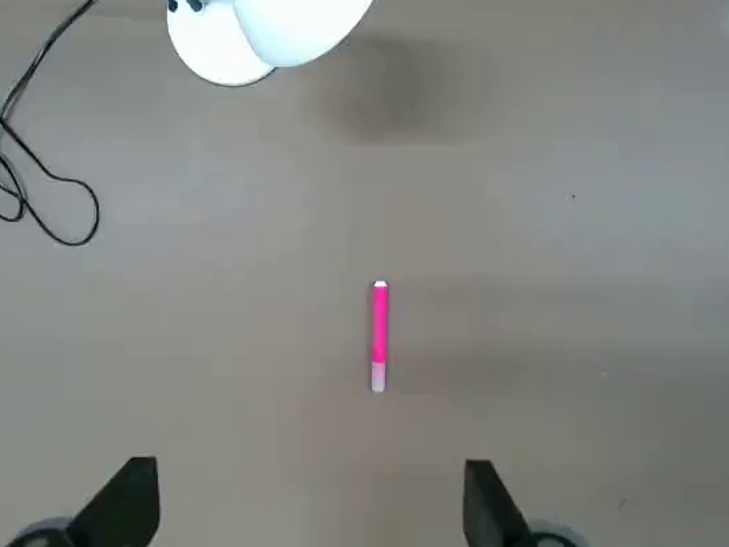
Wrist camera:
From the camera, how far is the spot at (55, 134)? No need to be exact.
59cm
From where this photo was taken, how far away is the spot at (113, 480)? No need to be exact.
12cm
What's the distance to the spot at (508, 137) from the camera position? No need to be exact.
62cm
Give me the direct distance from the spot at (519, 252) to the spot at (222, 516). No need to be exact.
49cm
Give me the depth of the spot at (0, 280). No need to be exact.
59cm
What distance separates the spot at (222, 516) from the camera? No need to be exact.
63cm
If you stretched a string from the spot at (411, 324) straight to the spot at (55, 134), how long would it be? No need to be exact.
47cm
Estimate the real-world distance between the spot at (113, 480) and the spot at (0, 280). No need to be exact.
61cm
